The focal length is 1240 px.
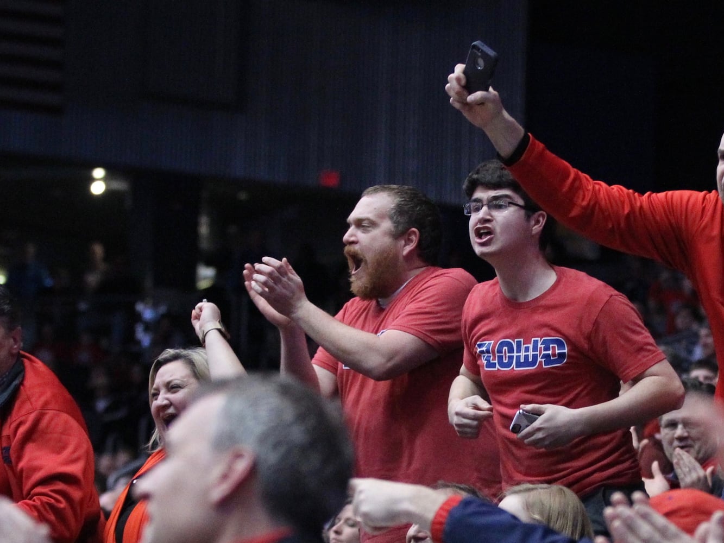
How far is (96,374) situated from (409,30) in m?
5.45

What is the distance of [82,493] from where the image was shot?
3853 mm

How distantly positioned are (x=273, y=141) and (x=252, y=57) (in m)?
0.95

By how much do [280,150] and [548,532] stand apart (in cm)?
1184

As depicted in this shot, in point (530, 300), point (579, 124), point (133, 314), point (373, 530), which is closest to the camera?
point (373, 530)

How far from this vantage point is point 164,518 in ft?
6.57

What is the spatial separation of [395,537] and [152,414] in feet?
3.10

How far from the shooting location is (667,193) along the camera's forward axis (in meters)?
3.68

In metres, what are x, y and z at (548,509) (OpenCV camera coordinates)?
(0.48, 0.61, 3.19)

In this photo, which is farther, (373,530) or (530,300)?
(530,300)

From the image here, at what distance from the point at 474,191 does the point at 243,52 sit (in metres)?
10.3

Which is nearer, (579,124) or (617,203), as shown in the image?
(617,203)

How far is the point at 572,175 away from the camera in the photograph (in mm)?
3428

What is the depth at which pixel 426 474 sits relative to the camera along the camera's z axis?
384cm

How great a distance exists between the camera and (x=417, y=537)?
3.40 metres

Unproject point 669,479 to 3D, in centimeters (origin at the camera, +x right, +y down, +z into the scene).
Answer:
(111, 75, 447)

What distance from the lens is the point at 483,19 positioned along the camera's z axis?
14.3 metres

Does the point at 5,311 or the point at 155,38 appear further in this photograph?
the point at 155,38

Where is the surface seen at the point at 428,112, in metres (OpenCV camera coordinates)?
(0.76, -1.82, 14.20)

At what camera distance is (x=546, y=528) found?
8.07 feet

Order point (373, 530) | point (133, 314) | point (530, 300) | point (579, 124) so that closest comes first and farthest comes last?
point (373, 530) < point (530, 300) < point (133, 314) < point (579, 124)

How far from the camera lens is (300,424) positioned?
6.66ft

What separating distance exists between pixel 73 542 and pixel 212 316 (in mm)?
841
